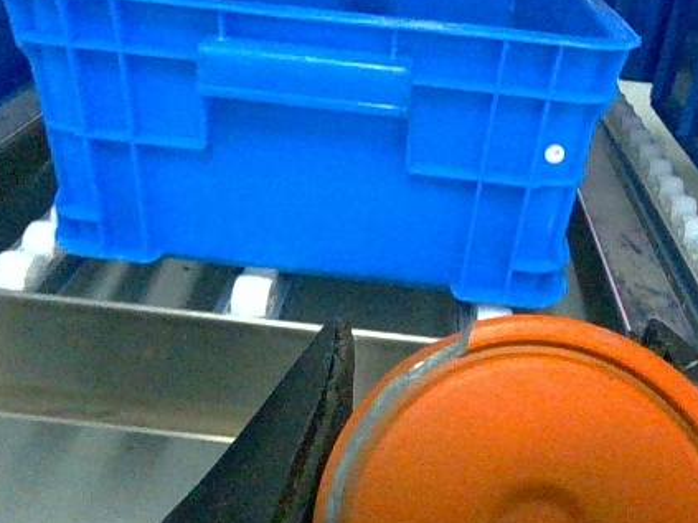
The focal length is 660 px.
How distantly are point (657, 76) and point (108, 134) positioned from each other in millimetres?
588

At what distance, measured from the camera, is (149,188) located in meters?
0.378

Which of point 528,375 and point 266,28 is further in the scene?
point 266,28

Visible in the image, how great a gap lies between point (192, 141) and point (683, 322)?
0.288m

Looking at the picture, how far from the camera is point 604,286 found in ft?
1.290

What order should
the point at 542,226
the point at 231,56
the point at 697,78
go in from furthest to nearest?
1. the point at 697,78
2. the point at 542,226
3. the point at 231,56

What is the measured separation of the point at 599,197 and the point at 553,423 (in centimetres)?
44.9

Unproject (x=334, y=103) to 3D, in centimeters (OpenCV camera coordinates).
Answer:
(-0.7, -7.6, 31.5)

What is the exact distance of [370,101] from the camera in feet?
1.029

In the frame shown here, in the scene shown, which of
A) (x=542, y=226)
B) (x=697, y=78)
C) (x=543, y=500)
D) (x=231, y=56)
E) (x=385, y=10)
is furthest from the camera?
(x=385, y=10)

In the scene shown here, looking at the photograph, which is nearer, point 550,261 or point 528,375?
point 528,375

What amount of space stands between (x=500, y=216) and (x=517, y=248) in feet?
0.070

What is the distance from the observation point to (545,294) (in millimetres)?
383

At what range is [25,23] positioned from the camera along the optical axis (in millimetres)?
334

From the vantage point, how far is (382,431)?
66 millimetres

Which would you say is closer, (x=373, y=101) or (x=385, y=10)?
(x=373, y=101)

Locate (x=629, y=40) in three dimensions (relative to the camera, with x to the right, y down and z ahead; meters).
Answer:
(0.134, -0.106, 0.301)

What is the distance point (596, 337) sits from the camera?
6.6cm

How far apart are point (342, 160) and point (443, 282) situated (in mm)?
98

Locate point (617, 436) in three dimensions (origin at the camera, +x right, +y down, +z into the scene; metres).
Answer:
(0.027, 0.017, 0.065)

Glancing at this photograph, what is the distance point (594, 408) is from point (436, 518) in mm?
19

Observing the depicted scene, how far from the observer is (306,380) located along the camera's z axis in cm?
8.3

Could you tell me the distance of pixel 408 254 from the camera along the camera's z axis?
0.382 metres
